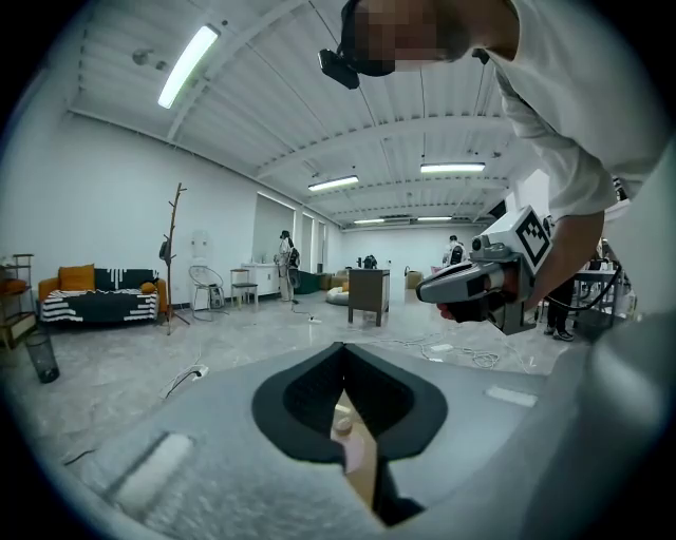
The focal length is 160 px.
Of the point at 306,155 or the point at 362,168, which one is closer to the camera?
the point at 306,155

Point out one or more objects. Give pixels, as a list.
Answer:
- container (342, 421)

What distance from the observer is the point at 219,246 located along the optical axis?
8.606ft

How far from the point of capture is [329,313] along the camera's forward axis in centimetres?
268.3

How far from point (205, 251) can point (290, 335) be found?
2131 millimetres

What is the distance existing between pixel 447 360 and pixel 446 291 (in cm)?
153.0

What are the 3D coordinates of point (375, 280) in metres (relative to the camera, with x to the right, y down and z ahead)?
(0.494, 0.162, 2.126)

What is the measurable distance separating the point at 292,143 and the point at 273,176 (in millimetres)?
1333

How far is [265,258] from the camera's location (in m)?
3.768

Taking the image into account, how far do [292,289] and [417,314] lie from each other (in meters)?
2.625

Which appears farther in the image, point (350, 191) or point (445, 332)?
point (350, 191)

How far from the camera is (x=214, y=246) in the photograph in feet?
8.339

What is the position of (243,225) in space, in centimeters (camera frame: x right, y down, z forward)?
(-208.9, -94.3, 311.2)

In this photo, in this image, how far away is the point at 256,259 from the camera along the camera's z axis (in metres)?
3.504

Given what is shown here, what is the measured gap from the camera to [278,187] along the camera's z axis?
3.695m

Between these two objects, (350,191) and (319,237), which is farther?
(319,237)

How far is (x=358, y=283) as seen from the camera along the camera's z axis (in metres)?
2.217

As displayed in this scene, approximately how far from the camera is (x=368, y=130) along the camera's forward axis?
195.4 cm
